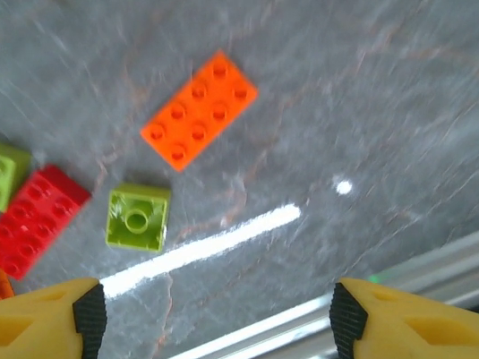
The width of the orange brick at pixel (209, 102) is three centimetres.
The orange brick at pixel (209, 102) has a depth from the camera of nineteen centimetres.
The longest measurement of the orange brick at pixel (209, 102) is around six centimetres.
